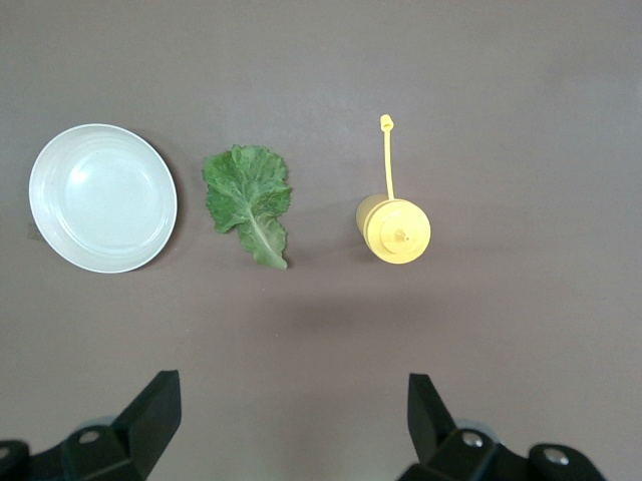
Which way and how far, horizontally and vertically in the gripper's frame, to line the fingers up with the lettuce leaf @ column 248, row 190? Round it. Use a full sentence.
To center the lettuce leaf @ column 248, row 190 on the tool axis, the gripper moves 9 cm to the left and 9 cm up.
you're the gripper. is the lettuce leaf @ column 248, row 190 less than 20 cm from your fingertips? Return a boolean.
false
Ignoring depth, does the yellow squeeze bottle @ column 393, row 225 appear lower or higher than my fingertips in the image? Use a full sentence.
The yellow squeeze bottle @ column 393, row 225 is higher in the image.
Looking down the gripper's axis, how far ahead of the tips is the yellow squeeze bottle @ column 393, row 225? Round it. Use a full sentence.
Looking down the gripper's axis, the fingertips are behind the yellow squeeze bottle @ column 393, row 225 by 21 cm.
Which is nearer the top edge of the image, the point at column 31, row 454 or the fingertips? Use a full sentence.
The fingertips are nearer the top of the image than the point at column 31, row 454.
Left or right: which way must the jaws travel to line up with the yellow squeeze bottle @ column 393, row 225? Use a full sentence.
The yellow squeeze bottle @ column 393, row 225 is positioned to the gripper's right.
